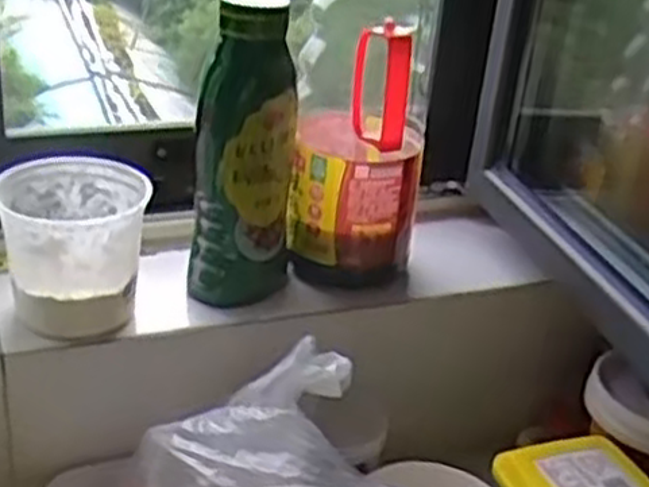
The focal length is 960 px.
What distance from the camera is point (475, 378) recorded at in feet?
3.009

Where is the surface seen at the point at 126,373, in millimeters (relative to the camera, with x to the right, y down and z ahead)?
(-151, 99, 730)

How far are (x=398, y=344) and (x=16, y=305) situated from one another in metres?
0.345

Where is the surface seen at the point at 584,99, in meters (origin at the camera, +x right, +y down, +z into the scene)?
(0.283, -0.157, 1.058)

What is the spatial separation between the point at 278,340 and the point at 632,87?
17.00 inches

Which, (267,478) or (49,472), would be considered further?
(49,472)

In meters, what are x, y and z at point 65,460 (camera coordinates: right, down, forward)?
(-0.204, 0.171, 0.750)

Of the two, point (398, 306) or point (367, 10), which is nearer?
point (367, 10)

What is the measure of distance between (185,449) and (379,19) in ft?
1.229

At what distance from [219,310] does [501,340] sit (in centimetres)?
27.3

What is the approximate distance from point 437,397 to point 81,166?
0.402 metres

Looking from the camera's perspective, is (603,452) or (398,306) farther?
(398,306)

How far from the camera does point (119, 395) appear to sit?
732 mm

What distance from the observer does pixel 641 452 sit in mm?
797

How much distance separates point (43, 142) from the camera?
876 mm

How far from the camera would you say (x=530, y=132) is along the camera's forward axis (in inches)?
41.66

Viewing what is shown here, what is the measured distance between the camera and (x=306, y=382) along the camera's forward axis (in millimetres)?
695

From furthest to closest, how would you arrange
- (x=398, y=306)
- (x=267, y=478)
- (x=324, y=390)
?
1. (x=398, y=306)
2. (x=324, y=390)
3. (x=267, y=478)

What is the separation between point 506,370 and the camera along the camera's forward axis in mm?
910

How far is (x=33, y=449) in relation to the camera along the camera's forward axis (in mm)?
744

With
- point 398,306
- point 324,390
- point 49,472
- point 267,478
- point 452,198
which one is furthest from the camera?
point 452,198

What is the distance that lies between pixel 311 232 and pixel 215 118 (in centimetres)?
14.9

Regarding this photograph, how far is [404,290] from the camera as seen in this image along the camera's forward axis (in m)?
0.867
